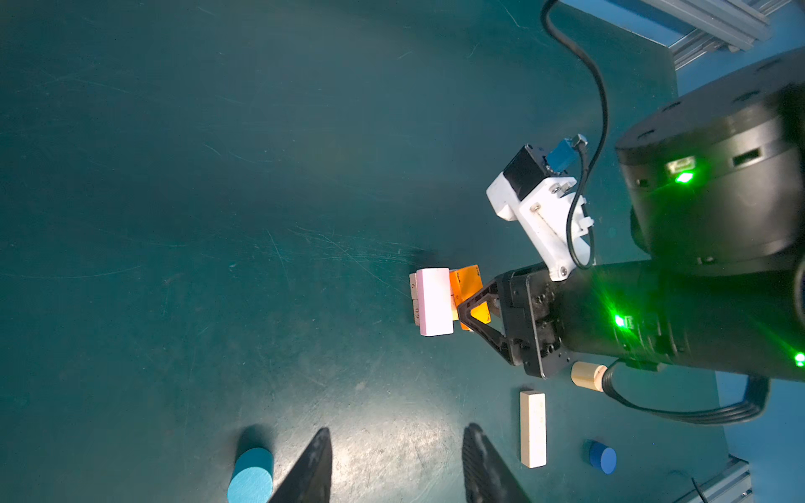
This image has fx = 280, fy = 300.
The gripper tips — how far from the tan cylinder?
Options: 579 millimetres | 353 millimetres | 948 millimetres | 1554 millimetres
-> 353 millimetres
